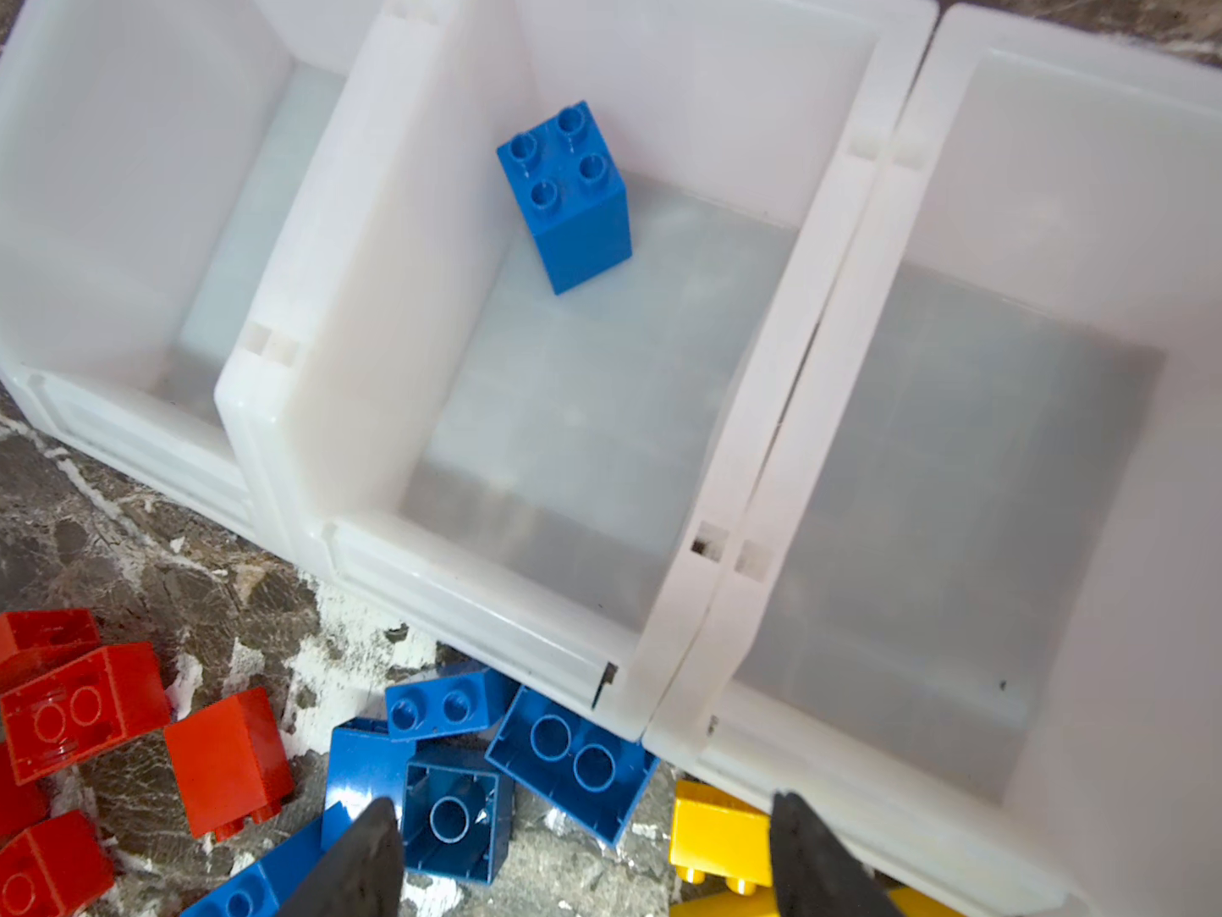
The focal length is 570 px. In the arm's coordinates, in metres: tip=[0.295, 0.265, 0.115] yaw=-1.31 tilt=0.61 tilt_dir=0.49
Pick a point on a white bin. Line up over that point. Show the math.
White bin: at (481, 436)
Spot straight below the gripper: (614, 726)
Offset right in the picture: about -0.051 m
Offset up in the picture: about 0.087 m
Picture right, in the arm's axes = (cos(yaw), sin(yaw)) = (cos(-1.31), sin(-1.31)) = (0.258, -0.966)
Picture up, in the arm's axes = (-sin(yaw), cos(yaw)) = (0.966, 0.258)
Move = offset right * picture right + offset up * picture up = -0.051 * (0.258, -0.966) + 0.087 * (0.966, 0.258) = (0.071, 0.072) m
Target = tip + move = (0.295, 0.265) + (0.071, 0.072) = (0.366, 0.337) m
Distance to move = sqrt(0.071^2 + 0.072^2) = 0.101 m
Lined up before moving (within 0.02 m)? 0.101 >= 0.02, so no
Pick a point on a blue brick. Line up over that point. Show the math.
Blue brick: at (561, 168)
Spot straight below the gripper: (614, 726)
Offset right in the picture: about -0.013 m
Offset up in the picture: about 0.154 m
Picture right, in the arm's axes = (cos(yaw), sin(yaw)) = (cos(-1.31), sin(-1.31)) = (0.258, -0.966)
Picture up, in the arm's axes = (-sin(yaw), cos(yaw)) = (0.966, 0.258)
Move = offset right * picture right + offset up * picture up = -0.013 * (0.258, -0.966) + 0.154 * (0.966, 0.258) = (0.145, 0.052) m
Target = tip + move = (0.295, 0.265) + (0.145, 0.052) = (0.440, 0.317) m
Distance to move = sqrt(0.145^2 + 0.052^2) = 0.154 m
Lined up before moving (within 0.02 m)? 0.154 >= 0.02, so no
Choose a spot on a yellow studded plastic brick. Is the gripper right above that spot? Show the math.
Yellow studded plastic brick: at (718, 828)
Spot straight below the gripper: (614, 726)
Offset right in the picture: about 0.029 m
Offset up in the picture: about -0.034 m
Picture right, in the arm's axes = (cos(yaw), sin(yaw)) = (cos(-1.31), sin(-1.31)) = (0.258, -0.966)
Picture up, in the arm's axes = (-sin(yaw), cos(yaw)) = (0.966, 0.258)
Move = offset right * picture right + offset up * picture up = 0.029 * (0.258, -0.966) + (-0.034) * (0.966, 0.258) = (-0.025, -0.037) m
Target = tip + move = (0.295, 0.265) + (-0.025, -0.037) = (0.270, 0.228) m
Distance to move = sqrt((-0.025)^2 + (-0.037)^2) = 0.045 m
Lined up (within 0.02 m)? 0.045 >= 0.02, so no
